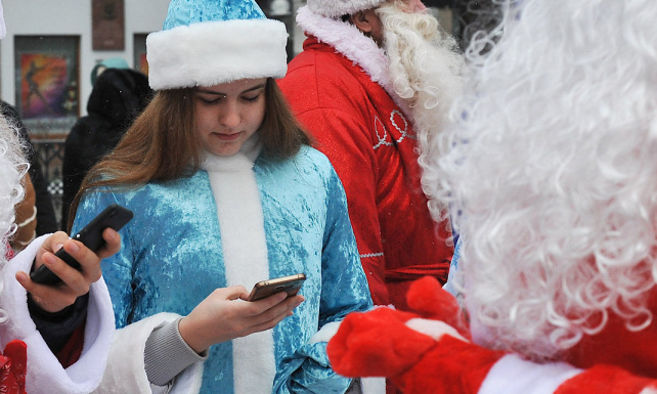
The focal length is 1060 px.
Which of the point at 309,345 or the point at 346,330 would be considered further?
the point at 309,345

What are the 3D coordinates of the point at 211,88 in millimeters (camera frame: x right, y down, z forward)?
(-275, -254, 2477)

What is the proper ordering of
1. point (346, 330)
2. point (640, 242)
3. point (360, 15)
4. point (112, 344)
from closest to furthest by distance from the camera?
point (640, 242), point (346, 330), point (112, 344), point (360, 15)

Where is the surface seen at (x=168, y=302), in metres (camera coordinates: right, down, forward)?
(-0.36, 0.24, 2.36)

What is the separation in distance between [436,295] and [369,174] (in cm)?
180

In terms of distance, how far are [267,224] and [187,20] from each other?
52 cm

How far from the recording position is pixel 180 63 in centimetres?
244

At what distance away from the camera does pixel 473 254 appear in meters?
1.43

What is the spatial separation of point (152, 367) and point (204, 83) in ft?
2.16

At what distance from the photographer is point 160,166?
244 centimetres

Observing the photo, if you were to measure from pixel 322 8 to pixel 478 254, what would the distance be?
8.66ft

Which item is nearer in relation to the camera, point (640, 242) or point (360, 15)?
point (640, 242)

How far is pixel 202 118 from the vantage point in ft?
8.21

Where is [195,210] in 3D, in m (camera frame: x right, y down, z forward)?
(-0.30, 0.03, 2.40)

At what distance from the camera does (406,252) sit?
3555mm

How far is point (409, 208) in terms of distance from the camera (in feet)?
11.6

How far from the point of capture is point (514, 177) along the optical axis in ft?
4.41

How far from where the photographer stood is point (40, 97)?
19.5m

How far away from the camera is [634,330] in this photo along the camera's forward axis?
1.28 m

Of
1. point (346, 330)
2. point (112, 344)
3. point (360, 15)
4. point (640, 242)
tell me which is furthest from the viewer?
point (360, 15)

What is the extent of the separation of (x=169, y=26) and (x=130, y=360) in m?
0.82

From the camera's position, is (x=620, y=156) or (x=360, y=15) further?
(x=360, y=15)

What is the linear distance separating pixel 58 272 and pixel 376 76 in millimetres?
1894
